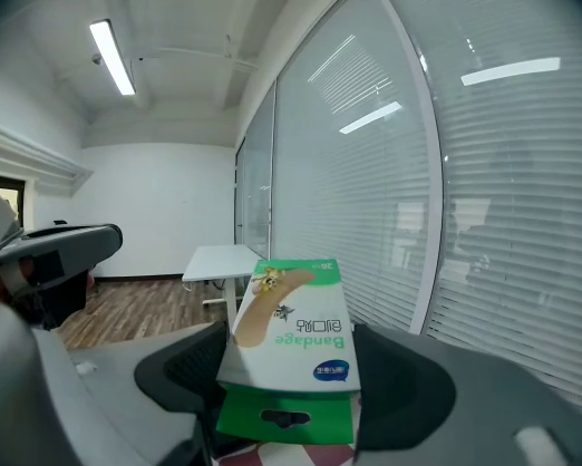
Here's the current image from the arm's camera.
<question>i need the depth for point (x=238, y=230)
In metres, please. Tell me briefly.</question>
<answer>Roughly 2.53 meters from the viewpoint.</answer>
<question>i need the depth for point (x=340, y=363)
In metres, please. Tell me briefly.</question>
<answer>Roughly 0.06 meters from the viewpoint.</answer>
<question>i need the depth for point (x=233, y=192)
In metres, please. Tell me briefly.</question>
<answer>Roughly 2.83 meters from the viewpoint.</answer>
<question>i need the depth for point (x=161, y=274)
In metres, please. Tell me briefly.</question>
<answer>Roughly 2.45 meters from the viewpoint.</answer>
